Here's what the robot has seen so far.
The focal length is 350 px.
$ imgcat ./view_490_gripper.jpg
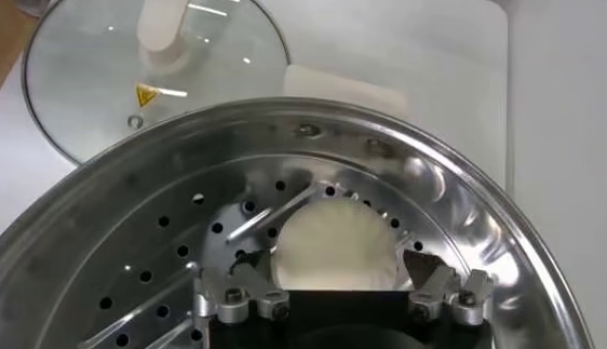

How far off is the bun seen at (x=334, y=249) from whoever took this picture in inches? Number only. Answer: 8.9
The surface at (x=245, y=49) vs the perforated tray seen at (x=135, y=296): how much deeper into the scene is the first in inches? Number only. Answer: 9.1
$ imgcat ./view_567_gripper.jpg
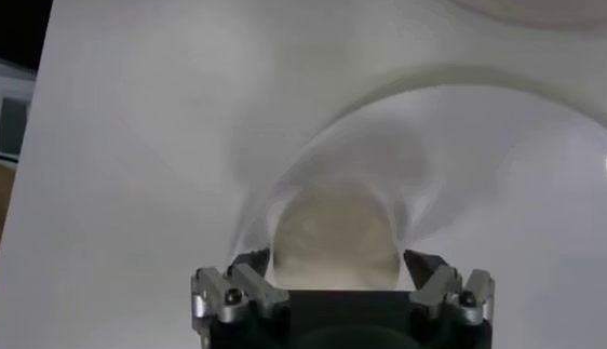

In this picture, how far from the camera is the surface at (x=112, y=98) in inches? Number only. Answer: 10.4
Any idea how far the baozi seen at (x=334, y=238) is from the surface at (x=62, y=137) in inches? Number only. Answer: 8.3
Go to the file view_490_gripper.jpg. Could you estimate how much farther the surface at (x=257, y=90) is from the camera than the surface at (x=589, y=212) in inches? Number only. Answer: 4.3
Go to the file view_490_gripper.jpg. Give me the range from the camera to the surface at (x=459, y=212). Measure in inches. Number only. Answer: 8.3
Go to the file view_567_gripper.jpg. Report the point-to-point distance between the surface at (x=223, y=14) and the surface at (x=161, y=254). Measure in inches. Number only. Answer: 7.1
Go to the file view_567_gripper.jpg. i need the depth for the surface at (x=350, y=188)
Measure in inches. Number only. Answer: 9.3
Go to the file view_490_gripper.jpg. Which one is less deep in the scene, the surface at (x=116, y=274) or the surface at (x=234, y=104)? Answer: surface at (x=234, y=104)
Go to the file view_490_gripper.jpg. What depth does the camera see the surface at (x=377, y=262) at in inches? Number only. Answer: 8.7
